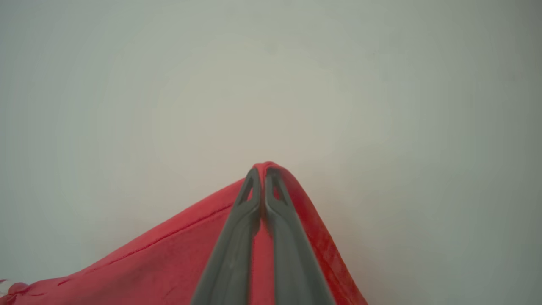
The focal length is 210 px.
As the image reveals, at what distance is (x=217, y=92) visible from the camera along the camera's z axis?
0.924ft

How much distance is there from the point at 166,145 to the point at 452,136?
381mm

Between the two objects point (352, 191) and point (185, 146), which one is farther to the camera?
point (185, 146)

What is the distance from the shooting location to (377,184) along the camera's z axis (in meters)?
0.259

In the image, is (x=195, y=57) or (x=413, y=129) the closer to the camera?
(x=413, y=129)

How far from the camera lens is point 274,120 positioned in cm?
27.5

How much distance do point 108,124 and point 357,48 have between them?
387mm

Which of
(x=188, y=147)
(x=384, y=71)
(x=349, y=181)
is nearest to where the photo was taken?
(x=384, y=71)

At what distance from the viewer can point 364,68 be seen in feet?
0.760

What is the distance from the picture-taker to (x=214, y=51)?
26.9 cm

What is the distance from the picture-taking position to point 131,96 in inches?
12.42

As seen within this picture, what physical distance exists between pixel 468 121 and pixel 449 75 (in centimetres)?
5.6

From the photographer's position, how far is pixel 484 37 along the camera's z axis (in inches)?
7.72

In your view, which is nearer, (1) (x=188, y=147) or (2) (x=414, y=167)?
(2) (x=414, y=167)

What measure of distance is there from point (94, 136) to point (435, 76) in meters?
0.497

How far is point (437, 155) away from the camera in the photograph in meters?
0.237

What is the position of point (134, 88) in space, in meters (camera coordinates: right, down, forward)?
(-0.209, -0.121, 0.310)

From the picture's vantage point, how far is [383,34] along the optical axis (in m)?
0.222

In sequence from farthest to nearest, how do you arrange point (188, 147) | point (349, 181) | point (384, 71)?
point (188, 147) → point (349, 181) → point (384, 71)

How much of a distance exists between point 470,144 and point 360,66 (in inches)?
5.99

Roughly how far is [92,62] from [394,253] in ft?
1.736

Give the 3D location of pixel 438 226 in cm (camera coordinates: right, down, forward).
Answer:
(20.5, 7.3, 24.9)

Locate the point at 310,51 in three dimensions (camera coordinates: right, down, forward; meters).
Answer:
(0.046, -0.138, 0.244)
